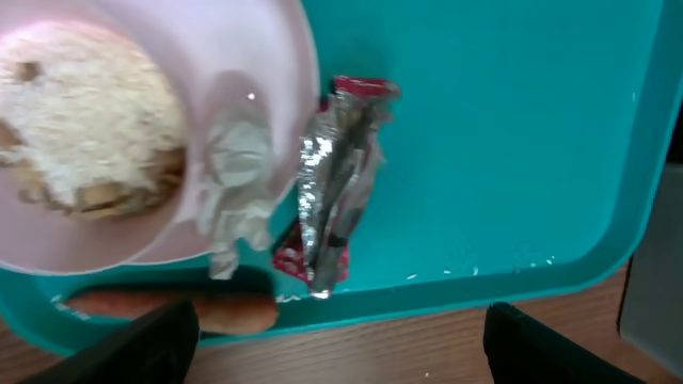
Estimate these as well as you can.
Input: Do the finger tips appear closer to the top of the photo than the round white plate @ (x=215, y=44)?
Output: No.
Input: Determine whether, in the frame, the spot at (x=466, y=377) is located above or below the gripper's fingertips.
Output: Below.
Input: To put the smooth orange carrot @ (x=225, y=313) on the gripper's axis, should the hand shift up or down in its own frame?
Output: Down.
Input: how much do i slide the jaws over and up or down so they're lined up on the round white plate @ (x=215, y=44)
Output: Left: 64 mm; up: 63 mm.
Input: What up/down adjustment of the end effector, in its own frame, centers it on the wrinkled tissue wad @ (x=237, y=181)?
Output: Up: 3 mm.
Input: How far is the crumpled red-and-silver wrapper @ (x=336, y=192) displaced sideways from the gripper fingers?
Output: Left: 2 mm.
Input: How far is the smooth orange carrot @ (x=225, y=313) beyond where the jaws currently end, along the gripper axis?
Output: Approx. 83 mm.
